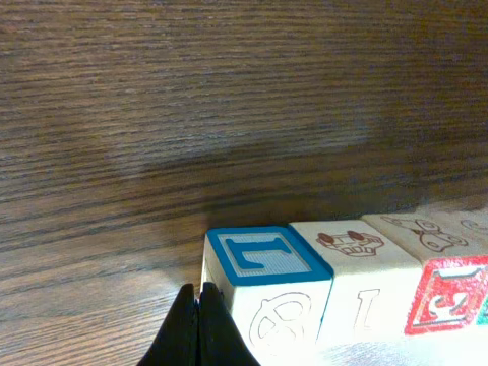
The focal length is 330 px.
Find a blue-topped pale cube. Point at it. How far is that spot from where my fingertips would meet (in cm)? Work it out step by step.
Where the fingertips would meet: pixel (199, 300), depth ≈ 9.5 cm
Blue-topped pale cube: pixel (272, 279), depth ≈ 8.9 cm
Ahead = object depth − fingertip depth = 8.9 − 9.5 = -0.6 cm
Right of the fingertips ≈ 2.0 cm
Down from the fingertips ≈ -0.8 cm
Straight-line distance = √(ahead² + right² + down²) = √((-0.6)² + 2.0² + (-0.8)²) = 2.2 cm
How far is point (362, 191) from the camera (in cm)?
13.3
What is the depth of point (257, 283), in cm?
8.7
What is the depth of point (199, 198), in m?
0.107
